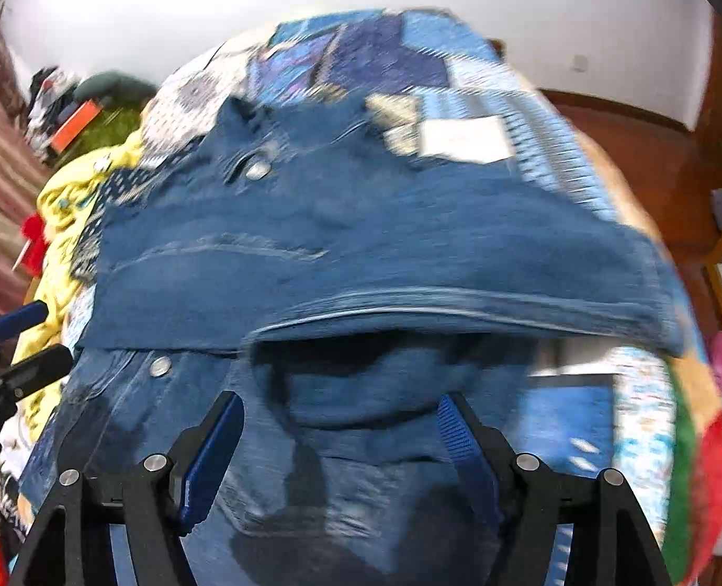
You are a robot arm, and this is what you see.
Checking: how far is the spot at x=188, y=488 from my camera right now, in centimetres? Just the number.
5.8
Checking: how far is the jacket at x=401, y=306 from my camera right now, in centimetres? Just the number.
12.2
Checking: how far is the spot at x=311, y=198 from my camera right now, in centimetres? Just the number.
26.6
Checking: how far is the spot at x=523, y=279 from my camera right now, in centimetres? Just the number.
13.1
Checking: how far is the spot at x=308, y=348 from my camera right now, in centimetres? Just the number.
13.9
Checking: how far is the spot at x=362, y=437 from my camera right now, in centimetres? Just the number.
14.7
